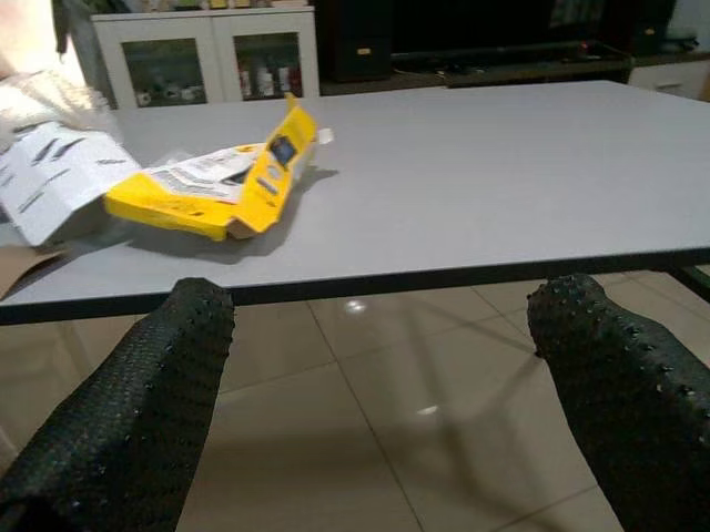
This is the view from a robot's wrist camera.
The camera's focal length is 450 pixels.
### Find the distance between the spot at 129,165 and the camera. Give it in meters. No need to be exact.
Maybe 0.37 meters.

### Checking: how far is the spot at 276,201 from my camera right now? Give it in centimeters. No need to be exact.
Somewhere near 35 centimeters.

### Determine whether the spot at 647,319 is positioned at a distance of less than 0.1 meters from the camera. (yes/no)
Yes

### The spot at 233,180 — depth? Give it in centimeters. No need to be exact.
Depth: 40 centimeters.

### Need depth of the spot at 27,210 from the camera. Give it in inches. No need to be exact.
The depth is 14 inches.

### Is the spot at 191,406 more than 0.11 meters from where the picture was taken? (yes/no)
No

